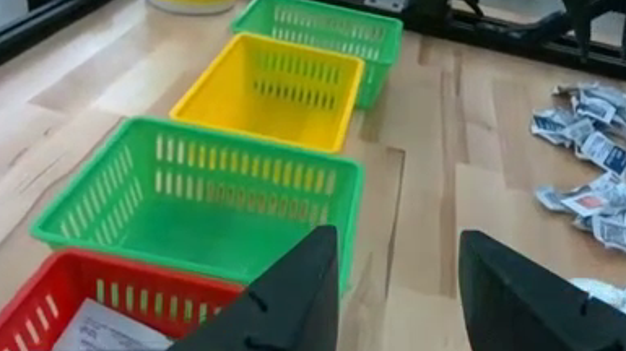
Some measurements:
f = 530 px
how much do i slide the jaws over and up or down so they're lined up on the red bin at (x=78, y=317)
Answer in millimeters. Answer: left 139 / down 96
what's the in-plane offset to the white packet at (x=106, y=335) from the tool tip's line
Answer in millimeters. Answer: left 126 / down 104
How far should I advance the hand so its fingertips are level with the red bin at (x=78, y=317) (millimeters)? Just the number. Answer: 105
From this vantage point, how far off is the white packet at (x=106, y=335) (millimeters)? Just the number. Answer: 242
